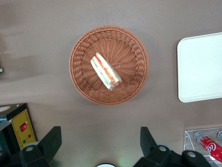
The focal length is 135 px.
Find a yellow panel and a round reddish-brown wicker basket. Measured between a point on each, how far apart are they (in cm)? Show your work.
Yellow panel: at (19, 127), depth: about 53.0 cm
Round reddish-brown wicker basket: at (80, 83), depth: about 52.4 cm
Offset across the image: about 29.8 cm
Depth offset = 53.0 - 52.4 = 0.6 cm
Distance = sqrt(offset across the image^2 + depth offset^2) = sqrt(29.8^2 + 0.6^2) = 29.8 cm
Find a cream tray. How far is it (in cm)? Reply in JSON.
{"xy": [201, 69], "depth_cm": 54.7}
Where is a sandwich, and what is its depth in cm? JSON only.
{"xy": [106, 71], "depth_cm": 46.0}
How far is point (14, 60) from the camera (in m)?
0.542
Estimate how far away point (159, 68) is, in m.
0.548
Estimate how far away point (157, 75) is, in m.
0.556
